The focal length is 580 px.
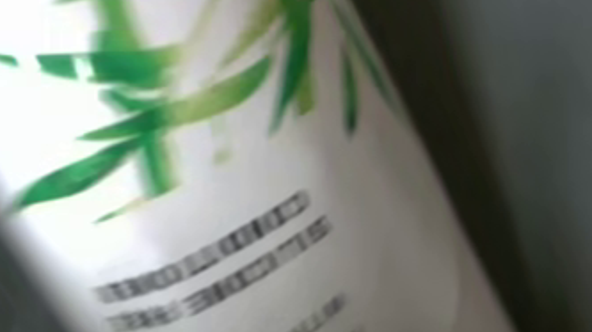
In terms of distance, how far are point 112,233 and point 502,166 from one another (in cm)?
6.6

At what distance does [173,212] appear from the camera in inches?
2.53

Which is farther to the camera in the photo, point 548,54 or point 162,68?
point 548,54

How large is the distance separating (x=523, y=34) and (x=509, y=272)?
0.136ft

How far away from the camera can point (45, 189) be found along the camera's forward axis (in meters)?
0.06

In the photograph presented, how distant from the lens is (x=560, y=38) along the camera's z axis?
0.10 metres

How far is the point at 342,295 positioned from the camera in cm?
6.9

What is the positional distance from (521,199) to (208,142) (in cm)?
6.1

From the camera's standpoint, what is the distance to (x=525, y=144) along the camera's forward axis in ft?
0.32

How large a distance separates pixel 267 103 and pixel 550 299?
68mm

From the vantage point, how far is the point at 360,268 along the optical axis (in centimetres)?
6.9

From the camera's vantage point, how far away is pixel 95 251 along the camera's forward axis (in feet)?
0.21

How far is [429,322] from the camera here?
0.07m

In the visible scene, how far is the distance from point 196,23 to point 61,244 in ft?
0.09

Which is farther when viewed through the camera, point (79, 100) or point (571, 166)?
point (571, 166)

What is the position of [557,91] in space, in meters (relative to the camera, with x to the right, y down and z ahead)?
(0.045, -0.013, 0.096)

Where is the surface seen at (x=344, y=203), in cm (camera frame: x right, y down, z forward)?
(0.6, 0.4, 6.9)

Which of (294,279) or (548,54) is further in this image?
(548,54)

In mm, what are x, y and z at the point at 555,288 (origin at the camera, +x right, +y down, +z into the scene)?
(47, 22, 101)

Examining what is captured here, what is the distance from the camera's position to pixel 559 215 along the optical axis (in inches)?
3.91
